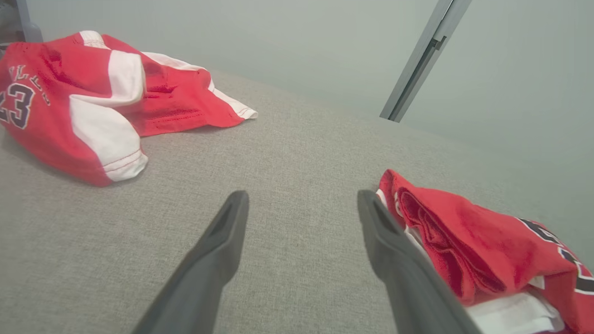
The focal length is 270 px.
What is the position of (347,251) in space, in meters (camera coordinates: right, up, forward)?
(0.041, -0.070, 0.228)

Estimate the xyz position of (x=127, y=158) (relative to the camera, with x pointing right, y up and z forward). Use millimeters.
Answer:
(-132, 7, 218)

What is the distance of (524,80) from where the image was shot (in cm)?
70.8

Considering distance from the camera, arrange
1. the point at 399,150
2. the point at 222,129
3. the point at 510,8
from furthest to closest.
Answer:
the point at 510,8 → the point at 399,150 → the point at 222,129

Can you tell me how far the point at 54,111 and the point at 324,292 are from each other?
0.240 metres

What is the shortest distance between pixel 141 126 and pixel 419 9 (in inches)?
25.66

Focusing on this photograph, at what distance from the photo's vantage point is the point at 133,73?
0.246 meters

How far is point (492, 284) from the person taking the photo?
0.602ft

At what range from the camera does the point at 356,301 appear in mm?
202

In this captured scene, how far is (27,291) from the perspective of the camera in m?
0.157

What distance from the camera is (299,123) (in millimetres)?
369

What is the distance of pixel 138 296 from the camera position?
0.558ft

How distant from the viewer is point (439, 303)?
0.061 m

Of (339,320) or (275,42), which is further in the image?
(275,42)

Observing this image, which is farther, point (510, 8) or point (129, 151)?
point (510, 8)

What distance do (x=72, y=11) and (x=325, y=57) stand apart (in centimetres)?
64.5

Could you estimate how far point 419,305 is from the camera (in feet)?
0.204

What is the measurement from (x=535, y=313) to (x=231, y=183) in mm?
264

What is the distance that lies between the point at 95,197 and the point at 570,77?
1047mm

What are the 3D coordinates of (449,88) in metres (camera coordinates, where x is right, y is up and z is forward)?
(0.422, 0.216, 0.745)

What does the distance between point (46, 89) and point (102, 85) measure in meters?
0.039

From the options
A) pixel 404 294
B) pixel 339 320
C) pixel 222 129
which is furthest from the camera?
pixel 222 129
